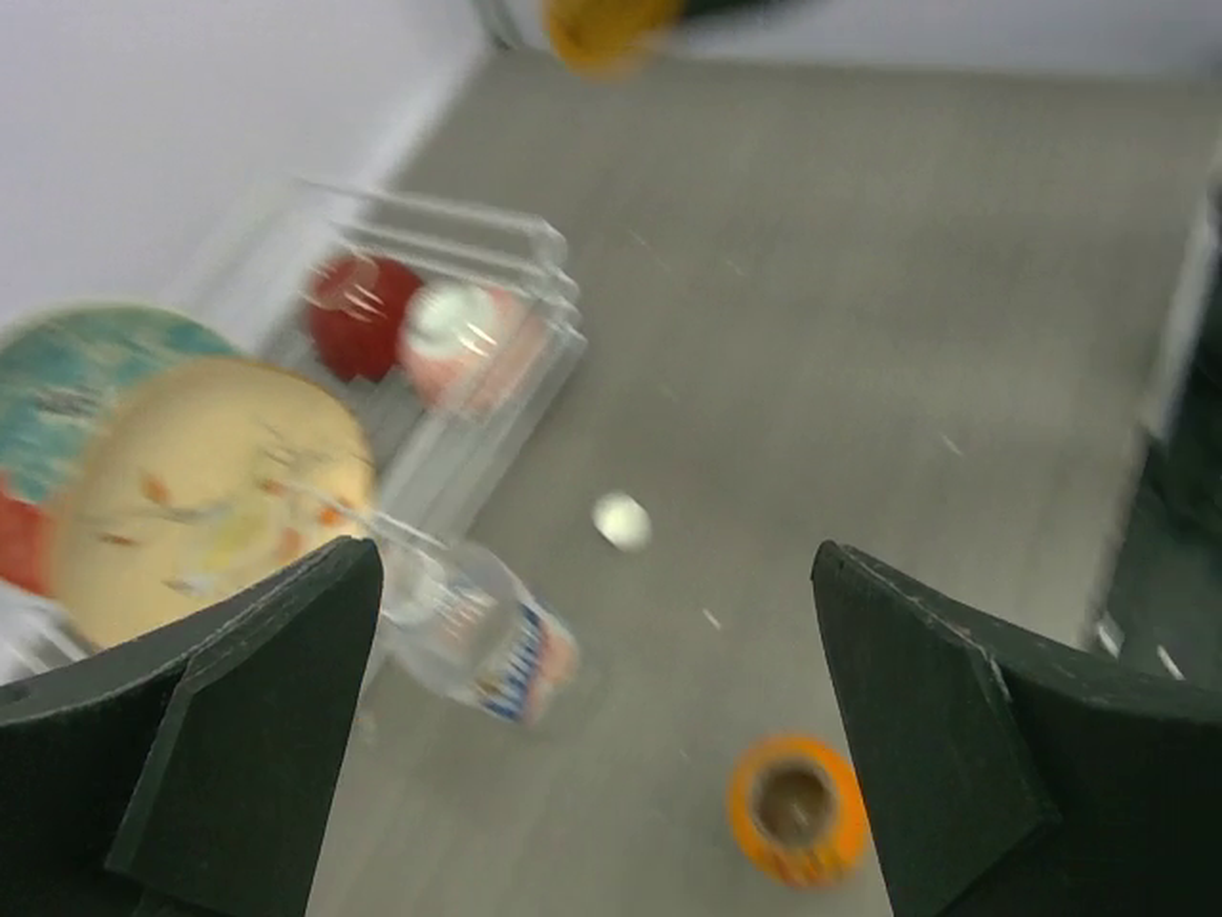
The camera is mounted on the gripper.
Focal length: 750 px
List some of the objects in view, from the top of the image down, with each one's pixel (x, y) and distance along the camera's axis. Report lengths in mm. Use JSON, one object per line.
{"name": "red apple", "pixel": [358, 302], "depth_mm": 589}
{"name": "teal plate", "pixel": [62, 371], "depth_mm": 487}
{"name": "white dish rack", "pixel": [436, 469], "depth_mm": 574}
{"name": "beige plate", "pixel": [216, 474], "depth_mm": 467}
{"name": "small white ball", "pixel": [623, 522], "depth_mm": 500}
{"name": "clear plastic bottle", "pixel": [466, 627], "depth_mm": 330}
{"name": "orange tape roll", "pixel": [797, 810], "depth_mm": 321}

